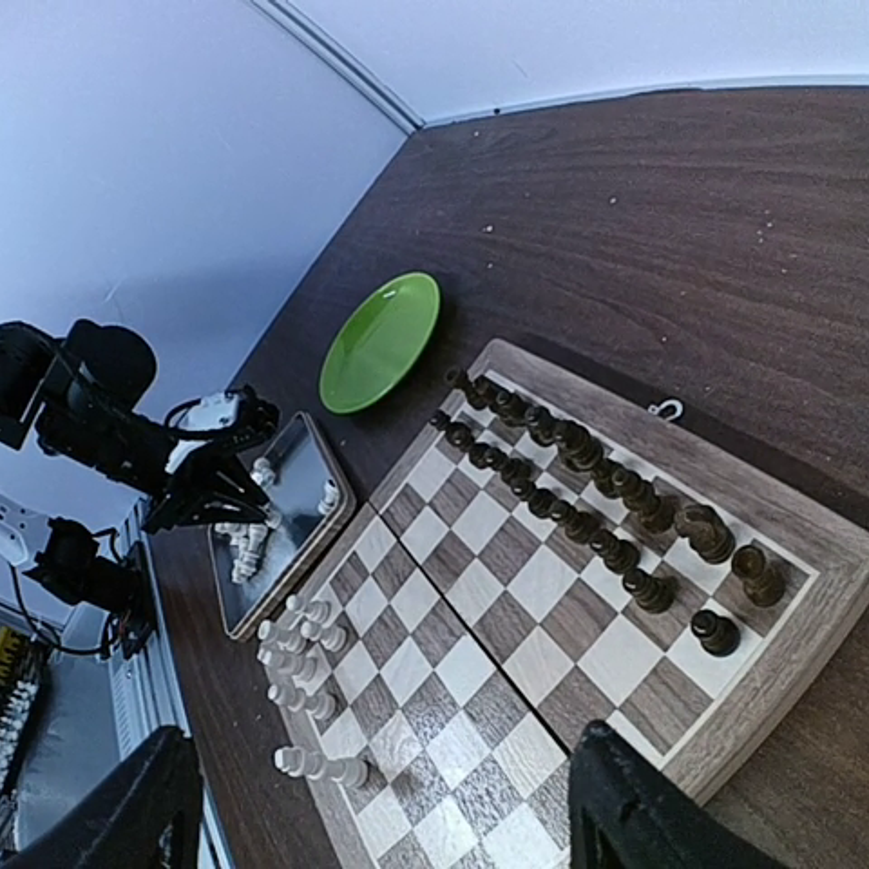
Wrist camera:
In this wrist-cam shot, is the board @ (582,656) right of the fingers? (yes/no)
yes
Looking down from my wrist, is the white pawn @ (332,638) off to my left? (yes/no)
yes
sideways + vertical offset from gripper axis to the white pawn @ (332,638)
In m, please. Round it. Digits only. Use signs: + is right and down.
[-0.03, 0.19]
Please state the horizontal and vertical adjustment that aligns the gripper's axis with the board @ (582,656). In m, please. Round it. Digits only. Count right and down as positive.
[0.09, 0.10]
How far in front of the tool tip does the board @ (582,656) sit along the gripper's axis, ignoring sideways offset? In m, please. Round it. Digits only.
0.13
